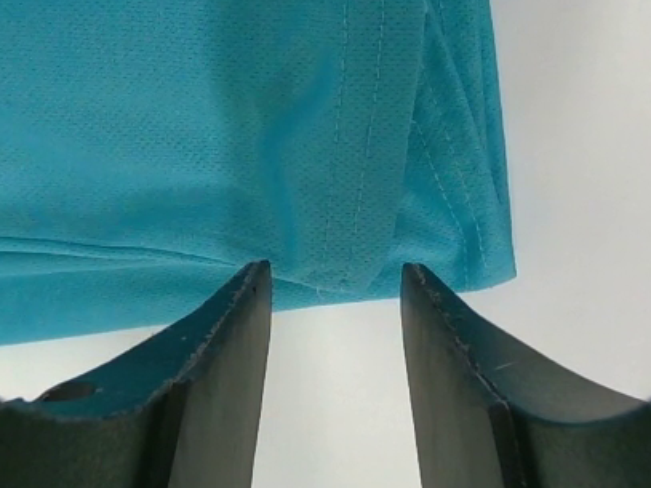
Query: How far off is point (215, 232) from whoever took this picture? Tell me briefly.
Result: Looking through the camera, point (215, 232) is about 176 millimetres away.
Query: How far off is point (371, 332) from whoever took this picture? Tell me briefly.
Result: Looking through the camera, point (371, 332) is about 229 millimetres away.
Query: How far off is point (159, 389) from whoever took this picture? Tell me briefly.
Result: Looking through the camera, point (159, 389) is about 76 millimetres away.
